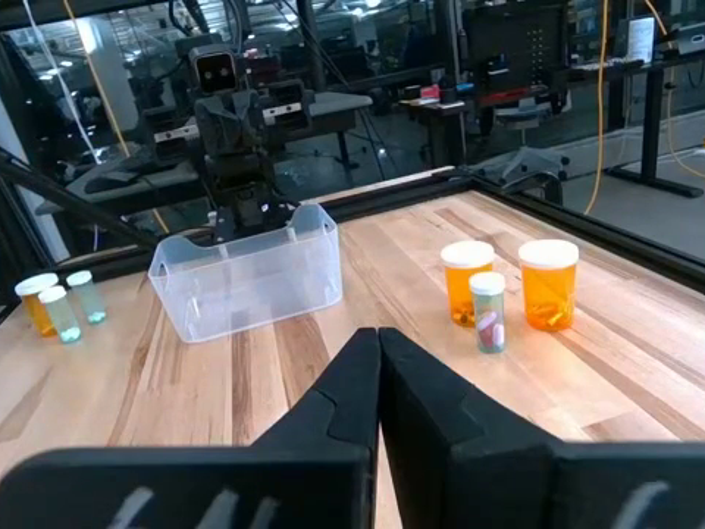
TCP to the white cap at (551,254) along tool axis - 263 mm
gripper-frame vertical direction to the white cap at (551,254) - down
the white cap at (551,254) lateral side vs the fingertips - right
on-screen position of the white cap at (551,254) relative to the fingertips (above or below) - above
